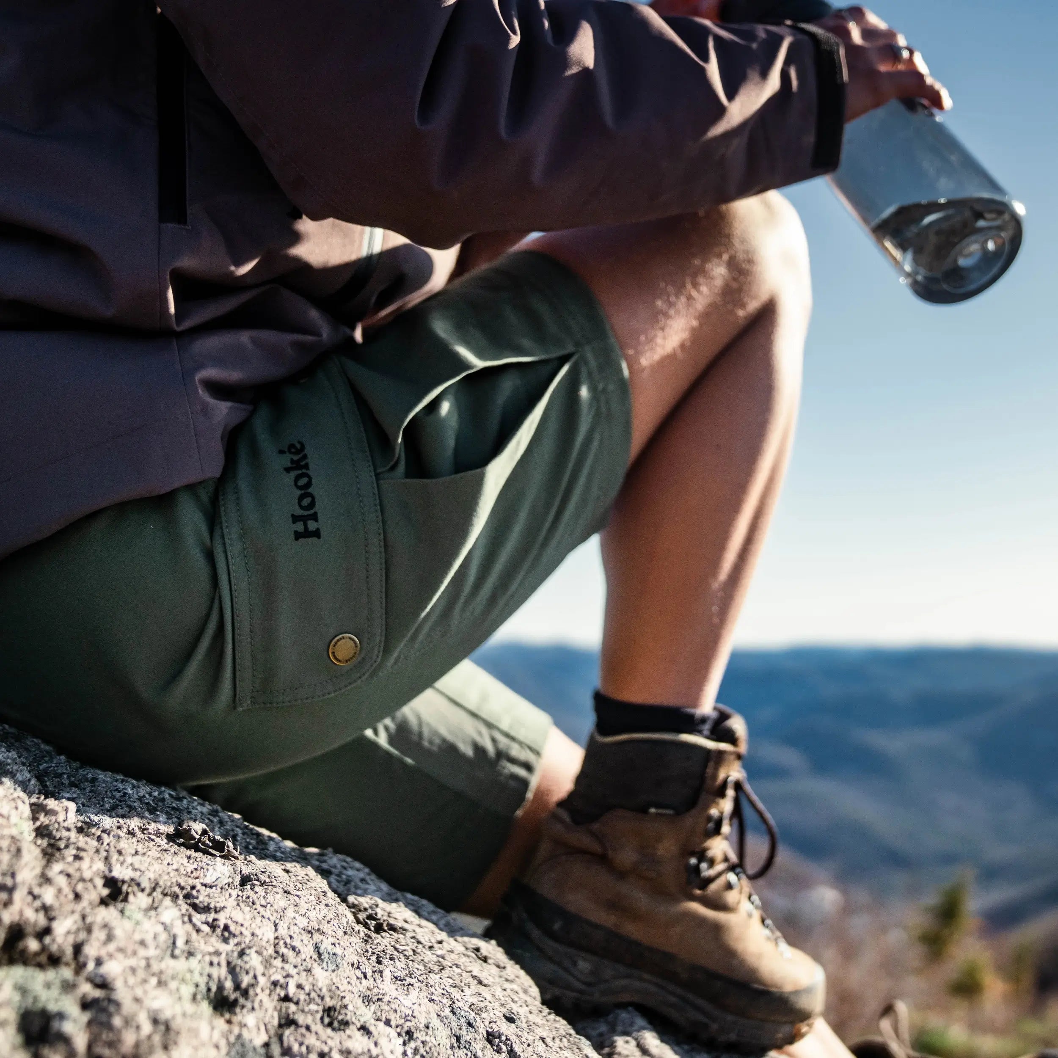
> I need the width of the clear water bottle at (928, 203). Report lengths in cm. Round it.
10
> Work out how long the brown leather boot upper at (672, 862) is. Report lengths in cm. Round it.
26
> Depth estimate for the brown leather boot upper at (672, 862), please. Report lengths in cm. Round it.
111
